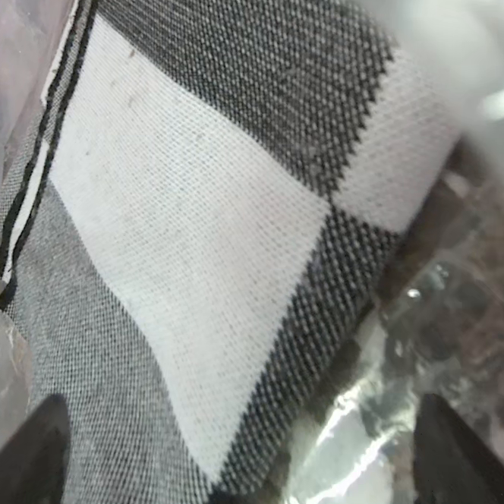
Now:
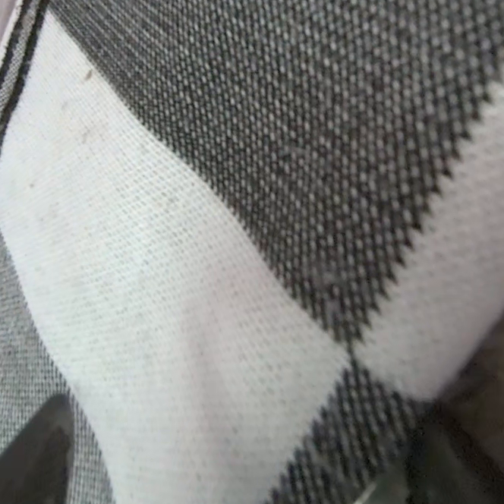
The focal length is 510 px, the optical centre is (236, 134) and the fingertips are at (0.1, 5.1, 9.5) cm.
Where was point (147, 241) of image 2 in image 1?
[182, 172]
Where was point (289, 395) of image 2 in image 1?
[291, 245]
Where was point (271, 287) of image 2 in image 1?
[278, 174]
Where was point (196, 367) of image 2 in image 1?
[225, 254]
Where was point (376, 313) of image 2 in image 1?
[347, 168]
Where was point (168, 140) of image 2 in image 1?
[196, 89]
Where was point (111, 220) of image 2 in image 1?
[153, 162]
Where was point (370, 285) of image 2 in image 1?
[342, 148]
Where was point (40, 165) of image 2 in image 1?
[94, 136]
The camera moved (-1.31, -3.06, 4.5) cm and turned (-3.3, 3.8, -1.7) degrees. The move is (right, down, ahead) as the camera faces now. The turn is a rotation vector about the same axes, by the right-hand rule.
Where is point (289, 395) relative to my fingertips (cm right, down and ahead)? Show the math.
Same point in image 1: (291, 245)
Lens distortion: small
Corrected for the turn = (291, 245) rotated by (3.3, -3.8, 1.7) degrees = (254, 215)
Disparity in y = 215 − 395 = -180 px
Pixels from centre = 215 − 134 = 81 px
Depth = (focal length × move down − pixels from centre × move ahead) ÷ disparity = (510 × (-3.06) − 81 × 4.5) ÷ (-180) = (-1560.6 − 364.5) ÷ (-180) = -1925.1 ÷ (-180) = 10.7 cm
Right of the camera ≈ 1.1 cm
Down from the camera ≈ 5.1 cm
Offset = (right, down, depth) − fingertips = (1.1, 5.1, 10.7) − (0.1, 5.1, 9.5) = (1.0, 0.0, 1.2) cm
Between the fingers? maybe
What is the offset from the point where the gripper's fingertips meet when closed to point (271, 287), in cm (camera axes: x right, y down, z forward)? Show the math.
Same point in image 1: (278, 174)
Lens distortion: small
Corrected for the turn = (278, 174) rotated by (3.3, -3.8, 1.7) degrees = (243, 145)
Disparity in y = 145 − 287 = -142 px
Pixels from centre = 145 − 134 = 11 px
Depth = (focal length × move down − pixels from centre × move ahead) ÷ disparity = (510 × (-3.06) − 11 × 4.5) ÷ (-142) = (-1560.6 − 49.5) ÷ (-142) = -1610.1 ÷ (-142) = 11.3 cm
Right of the camera ≈ 0.8 cm
Down from the camera ≈ 3.2 cm
Offset = (right, down, depth) − fingertips = (0.8, 3.2, 11.3) − (0.1, 5.1, 9.5) = (0.7, -1.9, 1.8) cm
Between the fingers? no
